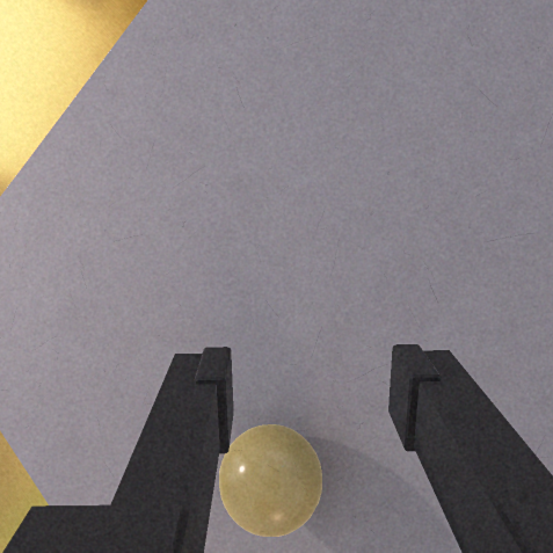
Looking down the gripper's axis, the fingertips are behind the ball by 8.4 centimeters.
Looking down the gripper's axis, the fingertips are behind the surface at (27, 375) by 20.6 centimeters.
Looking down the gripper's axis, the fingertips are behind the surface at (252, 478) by 8.6 centimeters.
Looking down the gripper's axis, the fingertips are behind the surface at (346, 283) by 15.1 centimeters.
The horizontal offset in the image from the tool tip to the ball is 1.0 centimeters left.
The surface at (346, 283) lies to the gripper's right.
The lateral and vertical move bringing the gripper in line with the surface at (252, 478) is 2.0 centimeters left and 10.3 centimeters down.
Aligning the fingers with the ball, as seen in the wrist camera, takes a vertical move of 10.2 centimeters down.
